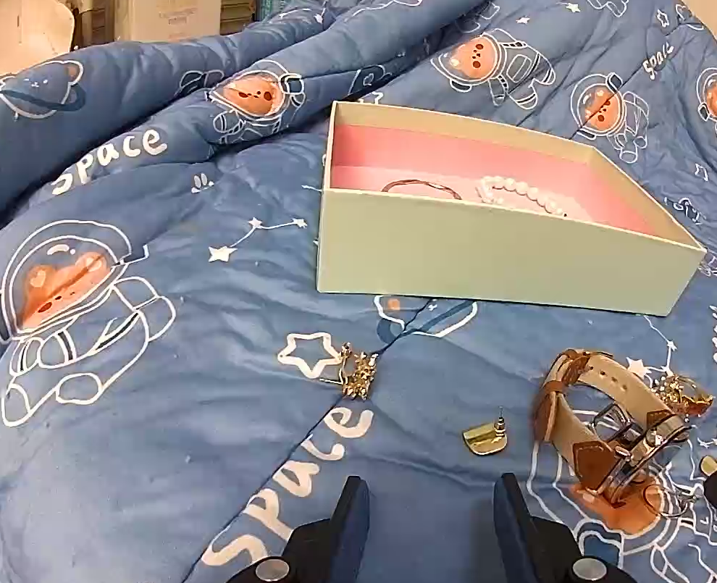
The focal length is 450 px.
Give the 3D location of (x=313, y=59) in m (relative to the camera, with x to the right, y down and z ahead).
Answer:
(-0.041, -0.184, 0.318)

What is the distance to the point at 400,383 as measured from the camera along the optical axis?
157mm

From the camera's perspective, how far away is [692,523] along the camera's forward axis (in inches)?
4.32

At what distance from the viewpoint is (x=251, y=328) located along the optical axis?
167 millimetres

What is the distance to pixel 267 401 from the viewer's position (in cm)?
14.3

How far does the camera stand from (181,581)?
90mm

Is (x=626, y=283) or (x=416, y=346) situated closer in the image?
(x=416, y=346)

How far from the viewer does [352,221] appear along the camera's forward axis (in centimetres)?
17.4

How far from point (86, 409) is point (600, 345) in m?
0.215

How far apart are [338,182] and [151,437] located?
0.207 meters

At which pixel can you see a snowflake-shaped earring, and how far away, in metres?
(358, 373), 0.154 metres

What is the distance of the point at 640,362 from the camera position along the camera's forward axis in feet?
0.590

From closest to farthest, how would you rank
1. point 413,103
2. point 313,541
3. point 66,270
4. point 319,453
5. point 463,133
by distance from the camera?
point 313,541 < point 319,453 < point 66,270 < point 463,133 < point 413,103

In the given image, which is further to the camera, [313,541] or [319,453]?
[319,453]

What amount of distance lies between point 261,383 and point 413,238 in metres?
0.083

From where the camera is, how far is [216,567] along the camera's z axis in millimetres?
94

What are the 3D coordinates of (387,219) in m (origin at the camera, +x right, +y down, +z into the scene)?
(0.011, -0.029, 0.174)

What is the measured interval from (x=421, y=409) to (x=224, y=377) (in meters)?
0.070
